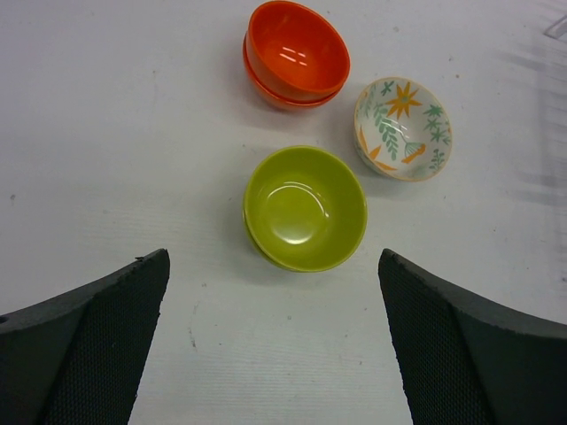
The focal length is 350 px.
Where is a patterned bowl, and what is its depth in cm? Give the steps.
Location: (402, 127)
Endpoints: (403, 78), (403, 180)
Apparent span = 180 - 78 = 102 px
Actual span ≈ 11.5 cm
Depth = focal length * actual span / apparent span = 350 * 11.5 / 102 = 39.5 cm
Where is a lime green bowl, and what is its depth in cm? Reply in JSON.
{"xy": [304, 197], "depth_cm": 35.1}
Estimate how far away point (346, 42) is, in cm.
44.1
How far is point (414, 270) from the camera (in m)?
0.115
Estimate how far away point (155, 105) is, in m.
0.362
